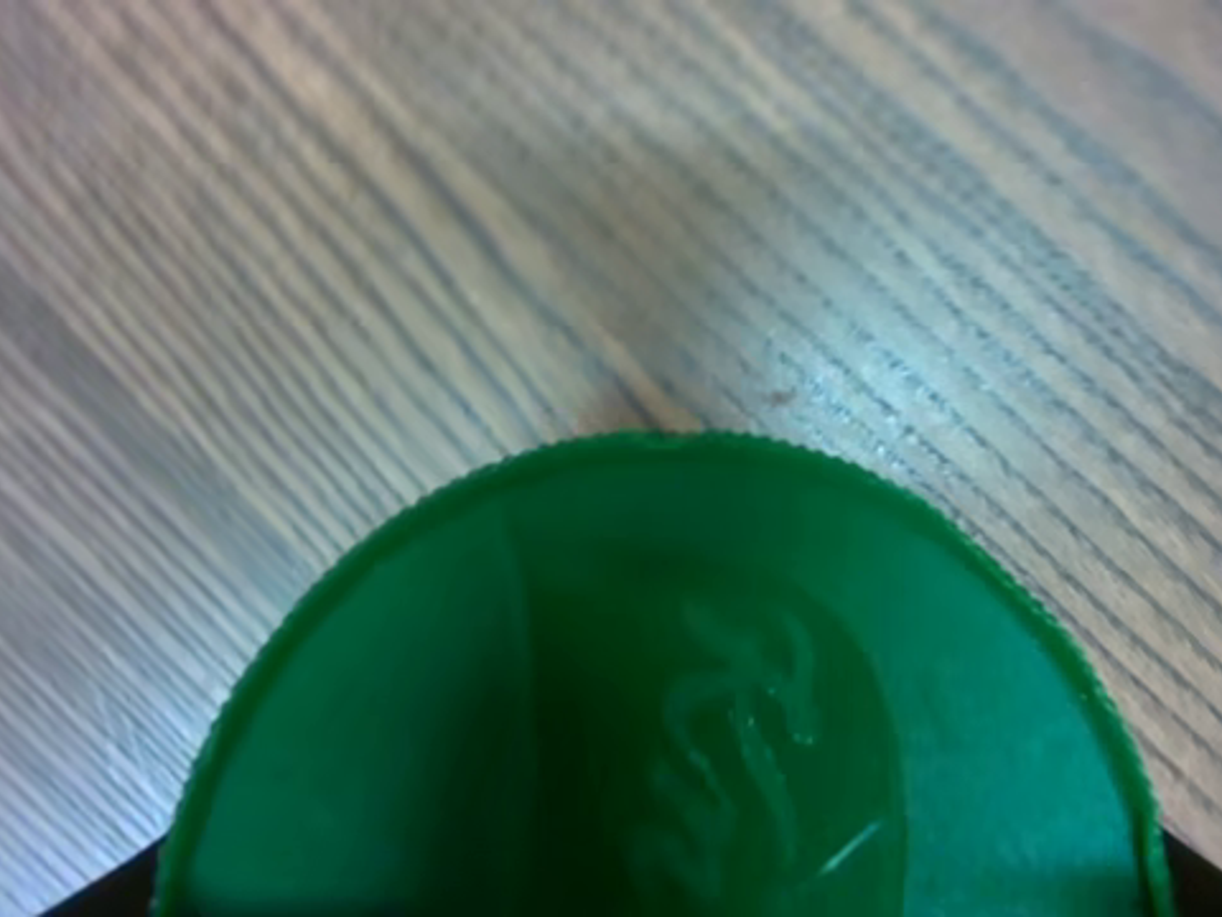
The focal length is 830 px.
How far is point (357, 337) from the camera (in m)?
0.15
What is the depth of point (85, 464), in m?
0.15
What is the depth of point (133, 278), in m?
0.15
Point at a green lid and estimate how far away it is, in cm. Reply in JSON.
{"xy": [668, 686], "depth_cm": 5.4}
